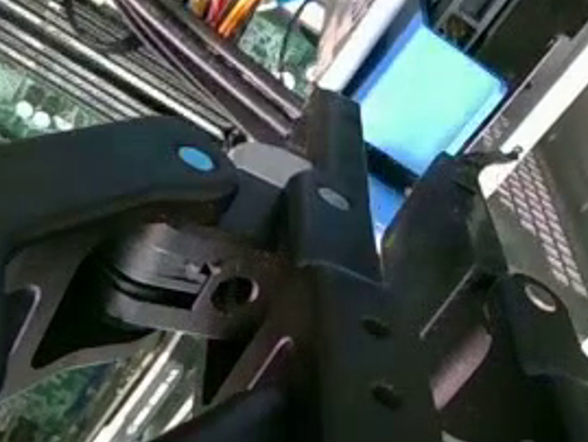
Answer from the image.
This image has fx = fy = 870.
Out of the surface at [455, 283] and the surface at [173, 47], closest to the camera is the surface at [455, 283].
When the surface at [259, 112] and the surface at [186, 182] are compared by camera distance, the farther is the surface at [259, 112].
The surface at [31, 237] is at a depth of 8 cm.
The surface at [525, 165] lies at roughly 29 cm from the camera.
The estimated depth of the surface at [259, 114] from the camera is 26 cm.
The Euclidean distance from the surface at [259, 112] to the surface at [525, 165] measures 10 cm.
